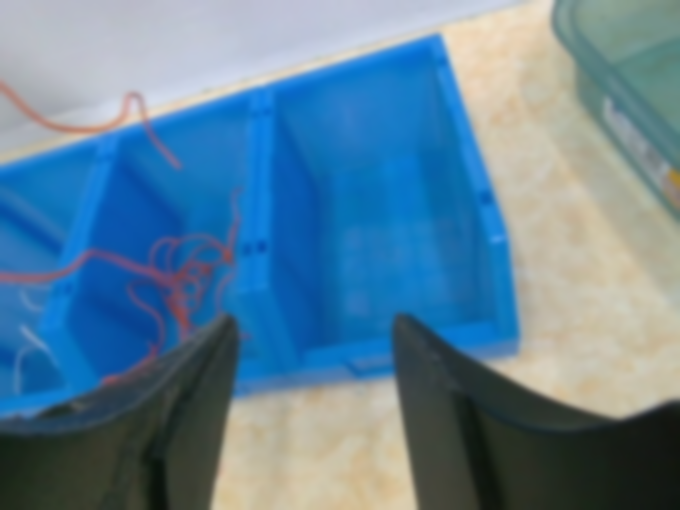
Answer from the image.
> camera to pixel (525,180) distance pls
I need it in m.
~0.406 m.
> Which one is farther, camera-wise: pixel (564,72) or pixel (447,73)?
Pixel (564,72).
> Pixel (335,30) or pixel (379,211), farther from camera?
Pixel (335,30).
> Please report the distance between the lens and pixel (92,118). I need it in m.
~0.679 m.
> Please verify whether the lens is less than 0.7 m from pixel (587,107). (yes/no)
Yes.
